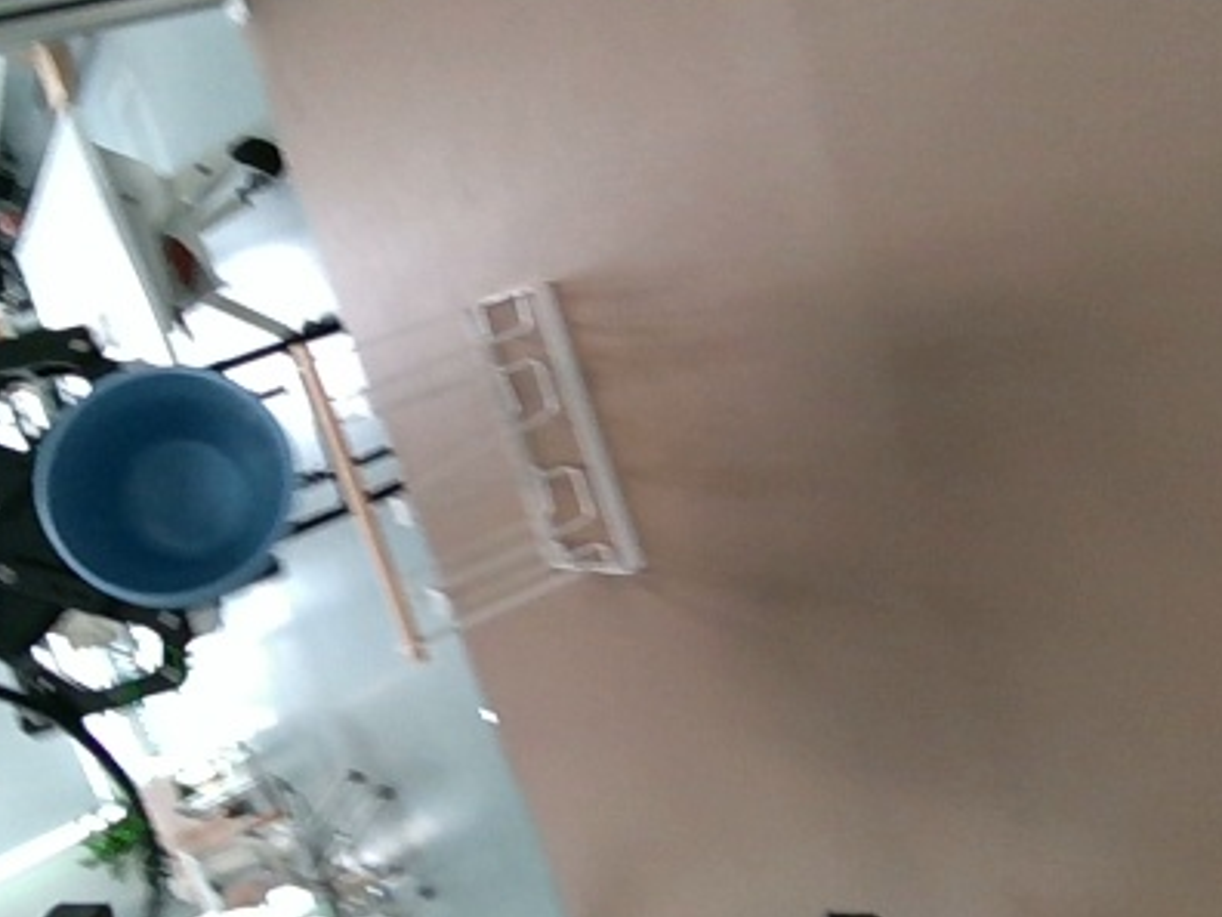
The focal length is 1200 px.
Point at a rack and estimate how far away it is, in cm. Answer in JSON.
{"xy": [532, 473], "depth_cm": 100.4}
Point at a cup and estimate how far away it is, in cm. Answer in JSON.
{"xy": [171, 486], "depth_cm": 36.1}
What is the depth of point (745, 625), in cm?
82.8
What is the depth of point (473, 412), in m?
1.090
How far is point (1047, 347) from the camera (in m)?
0.526
